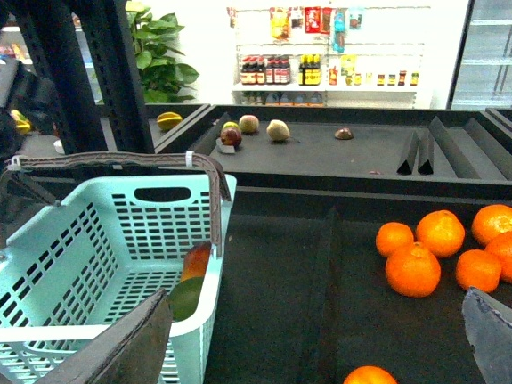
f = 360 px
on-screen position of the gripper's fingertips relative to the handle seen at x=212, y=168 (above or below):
below
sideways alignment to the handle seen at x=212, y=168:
101 mm left
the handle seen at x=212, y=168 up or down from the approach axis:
down
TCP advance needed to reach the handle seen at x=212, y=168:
368 mm
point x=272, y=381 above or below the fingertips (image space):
below
